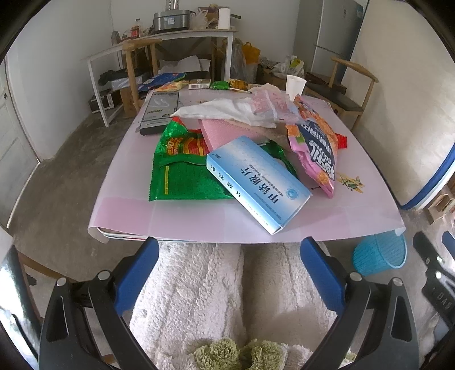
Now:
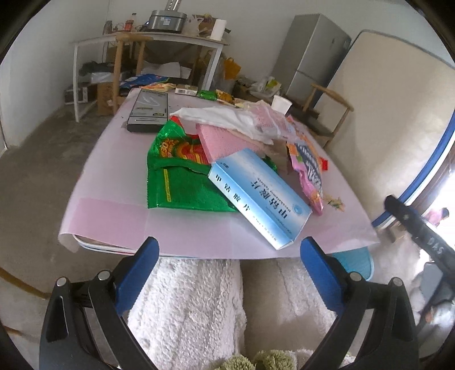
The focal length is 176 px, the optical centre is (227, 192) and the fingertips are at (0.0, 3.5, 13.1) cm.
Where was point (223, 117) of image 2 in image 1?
[220, 110]
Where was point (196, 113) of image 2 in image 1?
[194, 110]
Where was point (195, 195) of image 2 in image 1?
[192, 186]
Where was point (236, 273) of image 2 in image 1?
[229, 254]
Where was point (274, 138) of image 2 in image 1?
[274, 121]
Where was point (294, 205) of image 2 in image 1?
[289, 189]
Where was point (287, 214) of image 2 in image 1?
[278, 199]
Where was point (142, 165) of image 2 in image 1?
[149, 165]
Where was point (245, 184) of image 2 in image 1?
[235, 172]
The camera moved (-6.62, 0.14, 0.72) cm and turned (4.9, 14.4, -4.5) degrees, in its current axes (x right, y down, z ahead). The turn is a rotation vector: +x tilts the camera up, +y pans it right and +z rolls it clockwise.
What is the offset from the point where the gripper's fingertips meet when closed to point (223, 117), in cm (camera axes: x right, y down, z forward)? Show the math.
Same point in image 1: (220, 110)
Lens distortion: small
Corrected for the turn = (220, 110) rotated by (-4.9, -14.4, 4.5) degrees = (181, 123)
Parallax in x = 181 - 223 = -42 px
Pixels from centre = 181 - 227 = -46 px
Depth = (focal length * move right - pixels from centre * move ahead) / parallax = (176 * (-6.62) - (-46) * 0.72) / (-42) = (-1165.12 - (-33.12)) / (-42) = -1132 / (-42) = 27.0 cm
Right of the camera: about -0.8 cm
Down from the camera: about -12.3 cm
Offset = (right, down, depth) - fingertips = (-0.8, -12.3, 27.0) - (0.0, 3.5, 13.1) = (-0.8, -15.8, 13.9) cm
Is that point where the fingertips would close? no
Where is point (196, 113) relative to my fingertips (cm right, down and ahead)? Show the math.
Same point in image 1: (194, 110)
Lens distortion: small
Corrected for the turn = (194, 110) rotated by (-4.9, -14.4, 4.5) degrees = (154, 118)
Parallax in x = 154 - 196 = -42 px
Pixels from centre = 154 - 227 = -73 px
Depth = (focal length * move right - pixels from centre * move ahead) / parallax = (176 * (-6.62) - (-73) * 0.72) / (-42) = (-1165.12 - (-52.56)) / (-42) = -1112.56 / (-42) = 26.5 cm
Right of the camera: about -5.1 cm
Down from the camera: about -13.1 cm
Offset = (right, down, depth) - fingertips = (-5.1, -13.1, 26.5) - (0.0, 3.5, 13.1) = (-5.1, -16.6, 13.4) cm
Is that point where the fingertips would close? no
